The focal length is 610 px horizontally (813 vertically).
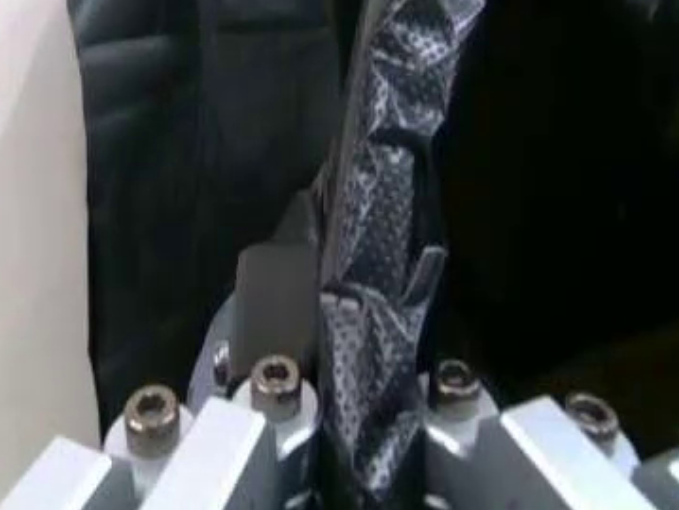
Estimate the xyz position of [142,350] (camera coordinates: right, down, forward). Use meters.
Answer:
(-0.110, 0.040, 0.335)

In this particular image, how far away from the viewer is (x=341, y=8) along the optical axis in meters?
0.384

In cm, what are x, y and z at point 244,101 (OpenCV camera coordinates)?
(-5.8, -7.0, 36.7)

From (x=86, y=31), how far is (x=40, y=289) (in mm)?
133

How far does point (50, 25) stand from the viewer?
32.7 centimetres

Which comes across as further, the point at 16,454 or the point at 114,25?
the point at 16,454

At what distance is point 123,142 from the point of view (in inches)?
11.85

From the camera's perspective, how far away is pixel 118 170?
0.301 metres

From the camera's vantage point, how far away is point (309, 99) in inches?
15.33

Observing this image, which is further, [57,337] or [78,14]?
[57,337]

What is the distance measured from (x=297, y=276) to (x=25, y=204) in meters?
0.284

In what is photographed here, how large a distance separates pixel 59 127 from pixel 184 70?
0.262 ft

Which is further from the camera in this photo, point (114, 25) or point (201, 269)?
point (201, 269)

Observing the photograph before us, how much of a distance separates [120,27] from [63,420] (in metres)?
0.192

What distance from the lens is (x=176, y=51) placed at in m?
0.326

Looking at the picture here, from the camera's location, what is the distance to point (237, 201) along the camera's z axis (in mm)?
376

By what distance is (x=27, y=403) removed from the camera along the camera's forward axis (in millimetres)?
359
